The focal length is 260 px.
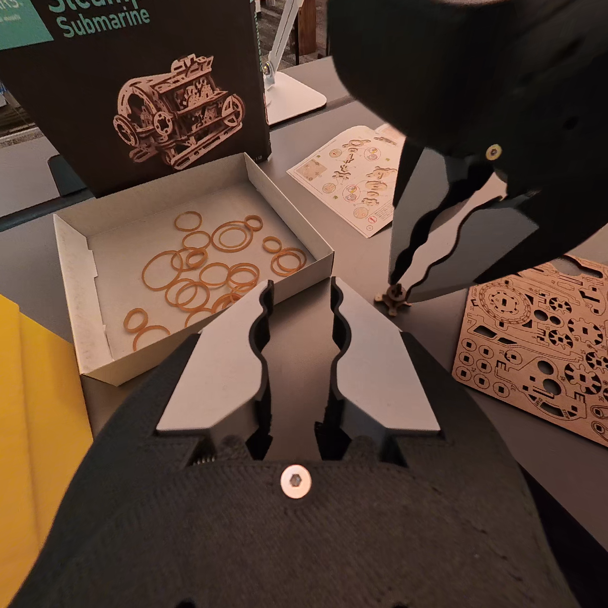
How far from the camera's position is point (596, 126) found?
0.267 feet

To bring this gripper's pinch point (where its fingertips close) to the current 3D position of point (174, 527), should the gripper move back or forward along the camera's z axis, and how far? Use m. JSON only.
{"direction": "back", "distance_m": 0.108}

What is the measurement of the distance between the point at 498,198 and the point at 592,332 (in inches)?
6.49

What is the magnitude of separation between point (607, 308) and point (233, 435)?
0.993 feet

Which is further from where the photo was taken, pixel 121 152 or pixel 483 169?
pixel 121 152

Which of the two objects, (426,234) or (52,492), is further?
(426,234)

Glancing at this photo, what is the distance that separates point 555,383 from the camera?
7.05 inches

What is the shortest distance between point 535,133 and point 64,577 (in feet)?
0.558

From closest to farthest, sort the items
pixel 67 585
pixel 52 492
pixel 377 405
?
pixel 67 585, pixel 377 405, pixel 52 492

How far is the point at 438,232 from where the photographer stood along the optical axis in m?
0.258

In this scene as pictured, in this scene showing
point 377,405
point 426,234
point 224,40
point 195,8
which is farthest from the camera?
point 224,40

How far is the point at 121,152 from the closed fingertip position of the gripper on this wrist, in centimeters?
21.4

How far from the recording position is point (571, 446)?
0.525 ft

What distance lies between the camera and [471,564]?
0.040m

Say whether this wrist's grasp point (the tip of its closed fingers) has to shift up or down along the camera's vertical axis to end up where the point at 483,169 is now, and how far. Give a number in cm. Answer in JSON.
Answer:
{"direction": "up", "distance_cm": 5.6}

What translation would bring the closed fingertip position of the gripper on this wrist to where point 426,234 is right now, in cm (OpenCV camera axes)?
(8.1, -3.2, 1.6)

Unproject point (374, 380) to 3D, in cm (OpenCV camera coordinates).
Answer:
(2.1, 2.3, 7.5)

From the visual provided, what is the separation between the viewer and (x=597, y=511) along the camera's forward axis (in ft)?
0.470

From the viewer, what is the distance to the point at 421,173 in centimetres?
14.2

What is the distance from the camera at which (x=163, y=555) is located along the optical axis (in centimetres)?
4.1

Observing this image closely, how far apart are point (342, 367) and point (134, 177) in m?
0.280

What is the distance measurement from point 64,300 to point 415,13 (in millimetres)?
289

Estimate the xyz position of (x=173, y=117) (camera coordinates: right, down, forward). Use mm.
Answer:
(-119, -169, 232)

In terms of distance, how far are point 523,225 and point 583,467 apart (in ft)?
0.518

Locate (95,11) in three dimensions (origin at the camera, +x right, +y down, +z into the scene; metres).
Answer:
(-0.136, -0.190, 0.166)

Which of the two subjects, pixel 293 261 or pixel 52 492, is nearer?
pixel 52 492

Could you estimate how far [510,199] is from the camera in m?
0.115
